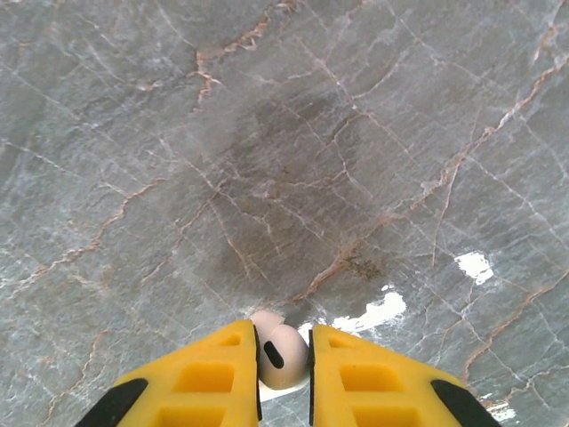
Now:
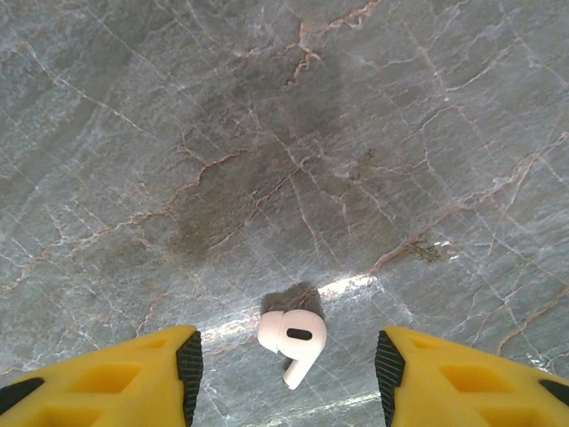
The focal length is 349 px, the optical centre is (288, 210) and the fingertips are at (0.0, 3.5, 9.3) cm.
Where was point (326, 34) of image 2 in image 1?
[223, 59]
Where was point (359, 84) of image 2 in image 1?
[263, 102]
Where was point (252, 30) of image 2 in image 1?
[153, 64]
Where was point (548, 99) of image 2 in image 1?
[461, 95]
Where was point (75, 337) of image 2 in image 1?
[24, 381]
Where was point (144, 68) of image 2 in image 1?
[59, 111]
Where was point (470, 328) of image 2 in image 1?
[429, 348]
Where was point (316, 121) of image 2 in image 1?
[226, 144]
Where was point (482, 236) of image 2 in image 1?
[421, 245]
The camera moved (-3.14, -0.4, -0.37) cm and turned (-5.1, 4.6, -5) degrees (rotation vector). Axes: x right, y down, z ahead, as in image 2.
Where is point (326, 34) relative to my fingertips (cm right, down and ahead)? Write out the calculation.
Match in image 1: (223, 59)
Lens distortion: small
With the camera's turn undone = (223, 59) rotated by (5.1, -4.6, 5) degrees = (206, 11)
Parallax in x = 206 - 326 = -120 px
Pixels from centre = 206 - 288 = -82 px
Depth = (focal length * move right - pixels from centre * move ahead) / parallax = (349 * (-3.14) - (-82) * (-0.37)) / (-120) = (-1095.86 - 30.34) / (-120) = -1126.2 / (-120) = 9.4 cm
Right of the camera = (x - centre x) * depth / focal length = (326 - 288) * 9.4 / 349 = 1.0 cm
Down from the camera = (y - centre y) * depth / focal length = (34 - 210) * 9.4 / 349 = -4.7 cm
From the fingertips = (right, down, depth) - fingertips = (1.0, -4.7, 9.4) - (0.0, 3.5, 9.3) = (1.0, -8.2, 0.1) cm
Would the fingertips close on that exact spot? no
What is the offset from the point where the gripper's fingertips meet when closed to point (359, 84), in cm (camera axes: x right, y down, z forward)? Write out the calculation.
Match in image 1: (263, 102)
Lens distortion: small
With the camera's turn undone = (263, 102) rotated by (5.1, -4.6, 5) degrees = (245, 63)
Parallax in x = 245 - 359 = -114 px
Pixels from centre = 245 - 288 = -43 px
Depth = (focal length * move right - pixels from centre * move ahead) / parallax = (349 * (-3.14) - (-43) * (-0.37)) / (-114) = (-1095.86 - 15.91) / (-114) = -1111.77 / (-114) = 9.8 cm
Right of the camera = (x - centre x) * depth / focal length = (359 - 288) * 9.8 / 349 = 2.0 cm
Down from the camera = (y - centre y) * depth / focal length = (84 - 210) * 9.8 / 349 = -3.5 cm
From the fingertips = (right, down, depth) - fingertips = (2.0, -3.5, 9.8) - (0.0, 3.5, 9.3) = (2.0, -7.0, 0.5) cm
Would the fingertips close on that exact spot? no
